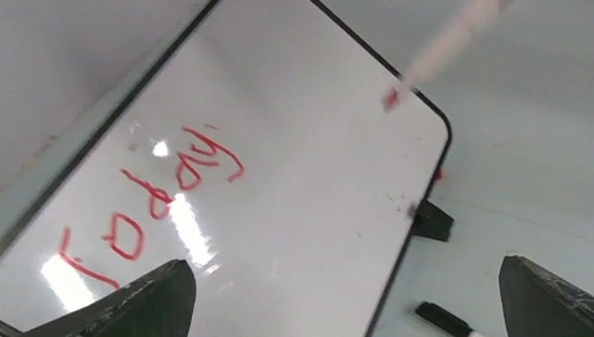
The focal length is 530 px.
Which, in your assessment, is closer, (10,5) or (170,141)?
(170,141)

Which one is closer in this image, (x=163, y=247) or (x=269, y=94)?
(x=163, y=247)

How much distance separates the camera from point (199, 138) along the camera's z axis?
335 mm

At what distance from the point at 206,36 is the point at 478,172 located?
237 mm

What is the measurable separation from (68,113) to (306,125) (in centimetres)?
40.6

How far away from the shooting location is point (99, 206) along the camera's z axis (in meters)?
0.30

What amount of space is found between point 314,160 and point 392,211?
0.232ft

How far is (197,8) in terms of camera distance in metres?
0.77

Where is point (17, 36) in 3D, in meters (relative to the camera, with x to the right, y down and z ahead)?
(-0.295, -0.139, 0.608)

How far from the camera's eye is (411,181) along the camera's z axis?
0.40 m

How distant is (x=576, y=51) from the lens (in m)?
0.48

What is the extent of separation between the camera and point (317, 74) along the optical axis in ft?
1.28

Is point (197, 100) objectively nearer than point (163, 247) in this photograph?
No

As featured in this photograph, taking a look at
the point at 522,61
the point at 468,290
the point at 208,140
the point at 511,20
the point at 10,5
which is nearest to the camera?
the point at 208,140

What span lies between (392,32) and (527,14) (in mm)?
142

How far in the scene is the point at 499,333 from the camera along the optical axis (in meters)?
0.34

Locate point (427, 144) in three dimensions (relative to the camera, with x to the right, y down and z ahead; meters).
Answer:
(0.105, -0.019, 0.422)

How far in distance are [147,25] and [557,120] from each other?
1.714ft

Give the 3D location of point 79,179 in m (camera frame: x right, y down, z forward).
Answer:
(-0.115, 0.006, 0.297)

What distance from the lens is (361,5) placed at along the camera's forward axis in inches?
25.21

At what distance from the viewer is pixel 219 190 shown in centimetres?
33.0

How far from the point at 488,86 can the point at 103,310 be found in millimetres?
456

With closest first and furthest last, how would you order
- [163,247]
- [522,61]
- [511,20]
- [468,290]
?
[163,247], [468,290], [522,61], [511,20]
